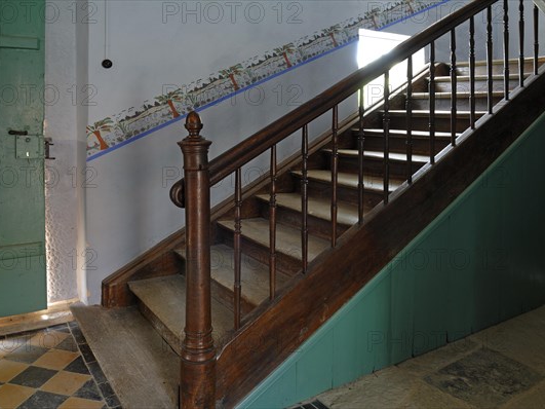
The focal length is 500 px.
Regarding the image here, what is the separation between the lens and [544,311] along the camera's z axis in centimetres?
301

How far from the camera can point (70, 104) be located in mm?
3056

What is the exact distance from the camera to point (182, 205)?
5.94 ft

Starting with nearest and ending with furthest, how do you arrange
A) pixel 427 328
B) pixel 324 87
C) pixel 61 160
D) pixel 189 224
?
pixel 189 224 → pixel 427 328 → pixel 61 160 → pixel 324 87

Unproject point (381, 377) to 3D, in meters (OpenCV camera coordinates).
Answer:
(0.50, 0.80, 2.30)

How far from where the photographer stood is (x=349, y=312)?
87.5 inches

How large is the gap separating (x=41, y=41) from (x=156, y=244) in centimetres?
137

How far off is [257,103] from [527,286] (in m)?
2.04

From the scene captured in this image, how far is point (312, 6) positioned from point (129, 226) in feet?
6.71

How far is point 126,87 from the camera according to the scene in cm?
294

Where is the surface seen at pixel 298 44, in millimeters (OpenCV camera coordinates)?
(184, -1145, 3563)

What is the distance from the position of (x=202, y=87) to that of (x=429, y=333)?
198 centimetres

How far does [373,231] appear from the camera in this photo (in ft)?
7.34

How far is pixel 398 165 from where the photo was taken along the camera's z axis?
2823 mm

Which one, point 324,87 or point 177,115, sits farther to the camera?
point 324,87

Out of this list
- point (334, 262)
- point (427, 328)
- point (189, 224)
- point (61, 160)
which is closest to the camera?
point (189, 224)

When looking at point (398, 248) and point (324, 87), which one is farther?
point (324, 87)

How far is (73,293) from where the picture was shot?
3165 millimetres

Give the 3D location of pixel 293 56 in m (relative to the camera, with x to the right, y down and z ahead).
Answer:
(0.15, -1.06, 3.54)

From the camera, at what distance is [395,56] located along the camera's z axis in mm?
2232

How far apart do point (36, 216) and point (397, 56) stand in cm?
222

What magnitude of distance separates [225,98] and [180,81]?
0.32 m
